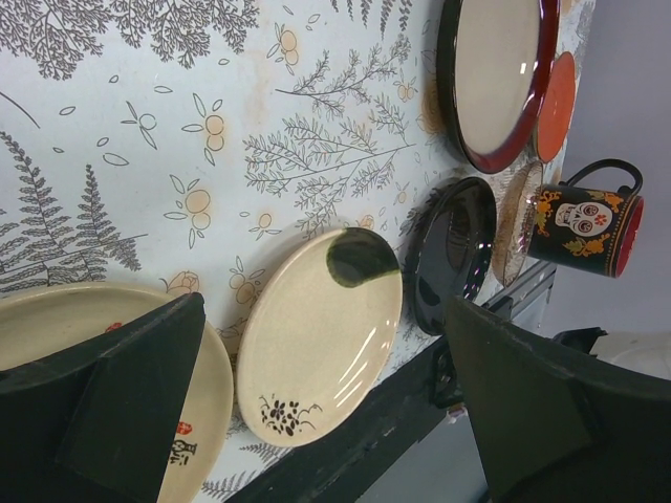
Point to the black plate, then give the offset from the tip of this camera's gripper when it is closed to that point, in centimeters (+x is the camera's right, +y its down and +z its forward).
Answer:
(453, 253), offset (12.2, -2.0, 24.3)

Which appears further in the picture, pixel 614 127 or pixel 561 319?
pixel 561 319

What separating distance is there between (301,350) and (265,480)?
0.101 metres

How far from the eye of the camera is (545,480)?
0.267 ft

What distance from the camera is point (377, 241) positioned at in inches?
10.92

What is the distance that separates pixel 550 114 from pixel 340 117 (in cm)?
35.3

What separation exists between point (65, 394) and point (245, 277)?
6.17 inches

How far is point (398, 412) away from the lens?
41.3 centimetres

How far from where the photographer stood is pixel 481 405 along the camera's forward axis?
114mm

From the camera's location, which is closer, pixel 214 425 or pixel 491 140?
pixel 214 425

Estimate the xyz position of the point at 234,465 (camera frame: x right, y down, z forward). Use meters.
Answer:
(-0.059, 0.134, 0.261)

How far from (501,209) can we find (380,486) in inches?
12.65

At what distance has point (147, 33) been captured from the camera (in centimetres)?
16.1

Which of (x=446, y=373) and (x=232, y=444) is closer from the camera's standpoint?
(x=232, y=444)

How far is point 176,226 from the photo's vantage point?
0.191 m

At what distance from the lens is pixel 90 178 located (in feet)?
0.525

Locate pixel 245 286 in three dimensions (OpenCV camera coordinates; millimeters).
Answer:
(-45, 17, 230)

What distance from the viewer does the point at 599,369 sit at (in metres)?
0.081
